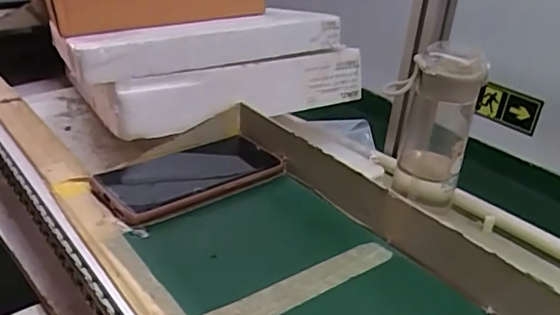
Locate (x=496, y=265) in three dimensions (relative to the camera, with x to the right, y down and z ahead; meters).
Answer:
(0.145, 0.072, 0.353)

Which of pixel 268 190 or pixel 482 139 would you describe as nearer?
pixel 268 190

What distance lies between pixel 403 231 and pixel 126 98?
29.8 cm

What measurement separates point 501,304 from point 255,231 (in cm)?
20.8

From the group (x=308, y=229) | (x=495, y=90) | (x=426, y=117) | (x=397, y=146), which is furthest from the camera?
(x=495, y=90)

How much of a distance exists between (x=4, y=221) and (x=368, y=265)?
42.8cm

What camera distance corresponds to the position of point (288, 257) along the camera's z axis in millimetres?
470

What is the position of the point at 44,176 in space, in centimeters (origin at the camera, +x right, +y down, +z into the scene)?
(-21.8, 1.7, 48.5)

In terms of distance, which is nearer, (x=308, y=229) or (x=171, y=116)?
(x=308, y=229)

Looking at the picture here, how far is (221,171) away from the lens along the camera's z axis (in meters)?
0.581

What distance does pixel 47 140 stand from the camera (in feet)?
1.823

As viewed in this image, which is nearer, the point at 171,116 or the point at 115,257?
the point at 115,257

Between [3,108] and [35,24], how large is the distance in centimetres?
46.8

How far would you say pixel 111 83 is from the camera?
514 mm

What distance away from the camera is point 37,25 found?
1.025m

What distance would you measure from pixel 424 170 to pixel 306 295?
316mm

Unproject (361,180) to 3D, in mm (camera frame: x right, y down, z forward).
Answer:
(67, 19, 434)

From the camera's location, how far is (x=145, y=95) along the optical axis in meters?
0.530

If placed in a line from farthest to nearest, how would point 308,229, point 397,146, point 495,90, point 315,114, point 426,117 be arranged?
1. point 495,90
2. point 315,114
3. point 397,146
4. point 426,117
5. point 308,229

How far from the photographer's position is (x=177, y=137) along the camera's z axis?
0.531 meters

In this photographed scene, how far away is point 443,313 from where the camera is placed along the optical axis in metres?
0.358

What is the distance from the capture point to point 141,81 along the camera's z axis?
0.524 meters

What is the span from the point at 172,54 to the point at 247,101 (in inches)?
3.91
